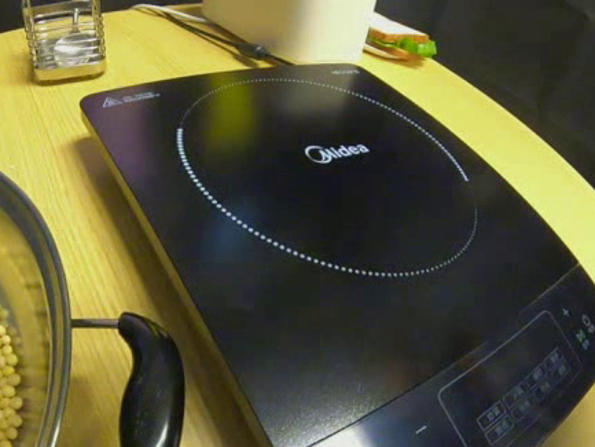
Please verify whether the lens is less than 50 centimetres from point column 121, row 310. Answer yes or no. yes
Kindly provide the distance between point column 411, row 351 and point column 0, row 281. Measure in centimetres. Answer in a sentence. The straight-line distance between point column 411, row 351 and point column 0, row 281 is 20 centimetres.
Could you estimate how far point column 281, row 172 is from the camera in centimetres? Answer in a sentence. Point column 281, row 172 sits 25 centimetres from the camera.
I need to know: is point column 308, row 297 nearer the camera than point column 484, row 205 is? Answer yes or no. yes
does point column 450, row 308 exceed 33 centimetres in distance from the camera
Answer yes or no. no
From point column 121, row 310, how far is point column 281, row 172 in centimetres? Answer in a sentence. The estimated distance from point column 281, row 172 to point column 121, row 310 is 13 centimetres.
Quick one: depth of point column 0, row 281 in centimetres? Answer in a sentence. The camera sees point column 0, row 281 at a depth of 18 centimetres.
